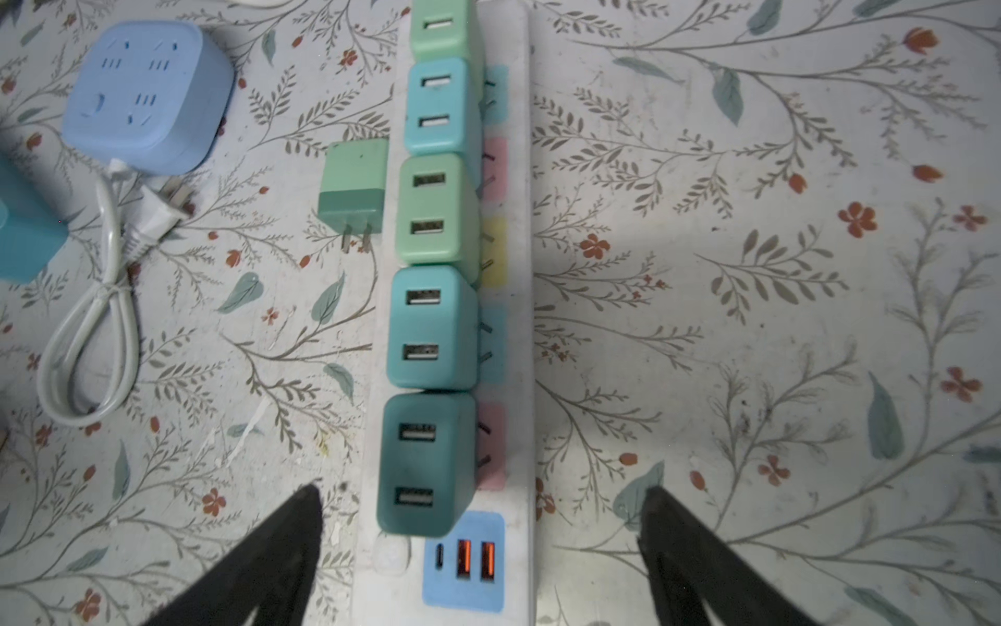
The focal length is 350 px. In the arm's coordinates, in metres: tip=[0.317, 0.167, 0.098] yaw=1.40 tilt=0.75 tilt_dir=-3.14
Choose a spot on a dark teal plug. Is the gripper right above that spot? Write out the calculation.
Dark teal plug: pixel (428, 460)
Where the gripper would land: (499, 472)
Offset right in the image ≈ -0.017 m
Offset up in the image ≈ 0.009 m
Image right, in the arm's axes = (cos(yaw), sin(yaw)) = (cos(1.40), sin(1.40)) = (0.170, 0.985)
Image up, in the arm's axes = (-sin(yaw), cos(yaw)) = (-0.985, 0.170)
Move = offset right · image right + offset up · image up = -0.017 · (0.170, 0.985) + 0.009 · (-0.985, 0.170) = (-0.012, -0.015) m
New position = tip + move = (0.317, 0.167) + (-0.012, -0.015) = (0.305, 0.152) m
Distance to move = √((-0.012)² + (-0.015)²) = 0.019 m
Lined up (within 0.02 m)? 0.019 < 0.02, so yes
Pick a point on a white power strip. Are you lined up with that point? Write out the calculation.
White power strip: pixel (520, 324)
Where the gripper would land: (499, 472)
Offset right in the image ≈ 0.011 m
Offset up in the image ≈ 0.057 m
Image right, in the arm's axes = (cos(yaw), sin(yaw)) = (cos(1.40), sin(1.40)) = (0.170, 0.985)
Image up, in the arm's axes = (-sin(yaw), cos(yaw)) = (-0.985, 0.170)
Move = offset right · image right + offset up · image up = 0.011 · (0.170, 0.985) + 0.057 · (-0.985, 0.170) = (-0.054, 0.021) m
New position = tip + move = (0.317, 0.167) + (-0.054, 0.021) = (0.263, 0.188) m
Distance to move = √((-0.054)² + 0.021²) = 0.058 m
Lined up (within 0.02 m)? 0.058 ≥ 0.02, so no
